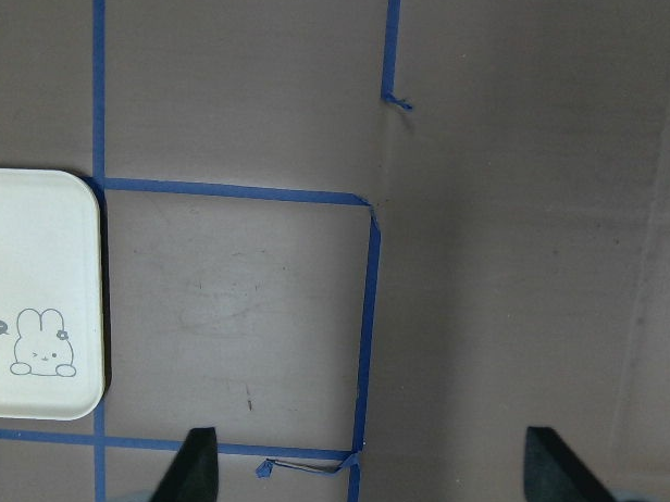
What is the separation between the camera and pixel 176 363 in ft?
1.497

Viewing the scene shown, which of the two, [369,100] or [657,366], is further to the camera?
[657,366]

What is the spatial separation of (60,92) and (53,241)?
0.126 metres

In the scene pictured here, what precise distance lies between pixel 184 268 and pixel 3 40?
0.237 metres

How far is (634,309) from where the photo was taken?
0.449 meters

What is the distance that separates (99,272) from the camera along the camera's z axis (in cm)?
44.0

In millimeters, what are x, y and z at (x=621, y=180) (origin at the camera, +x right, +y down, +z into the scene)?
(246, -60, 432)

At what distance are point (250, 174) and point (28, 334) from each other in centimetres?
24.7

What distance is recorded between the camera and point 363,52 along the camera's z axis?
1.366ft

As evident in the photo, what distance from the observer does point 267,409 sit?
46.3cm

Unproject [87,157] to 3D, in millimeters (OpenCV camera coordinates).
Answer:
(-210, -80, 429)

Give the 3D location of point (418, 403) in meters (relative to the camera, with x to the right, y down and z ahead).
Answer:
(0.076, 0.140, 0.462)

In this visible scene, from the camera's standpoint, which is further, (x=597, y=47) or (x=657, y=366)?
(x=657, y=366)

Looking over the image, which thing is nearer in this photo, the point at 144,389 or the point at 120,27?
the point at 120,27

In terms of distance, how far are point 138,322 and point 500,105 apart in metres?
0.366

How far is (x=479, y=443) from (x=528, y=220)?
212 millimetres

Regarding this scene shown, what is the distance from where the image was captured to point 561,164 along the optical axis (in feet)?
1.410

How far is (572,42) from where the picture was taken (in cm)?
41.6

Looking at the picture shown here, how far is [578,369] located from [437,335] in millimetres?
133

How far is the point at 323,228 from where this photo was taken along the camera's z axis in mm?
438

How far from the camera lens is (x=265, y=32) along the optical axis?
1.358 ft
